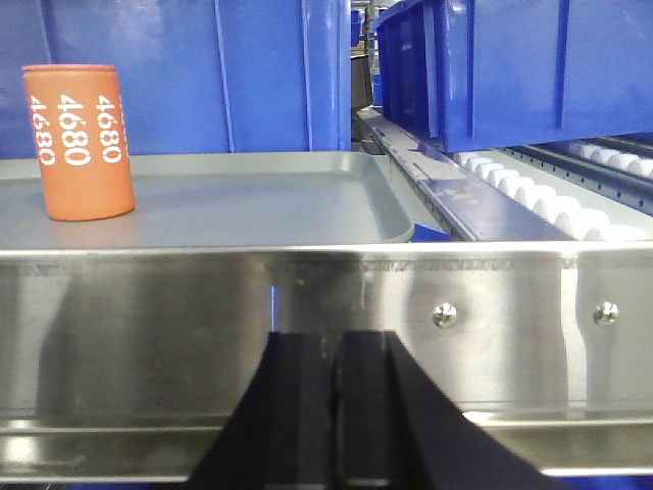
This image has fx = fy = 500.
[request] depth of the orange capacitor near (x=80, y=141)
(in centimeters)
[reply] 26.9
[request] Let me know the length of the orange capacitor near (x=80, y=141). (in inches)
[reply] 3.3
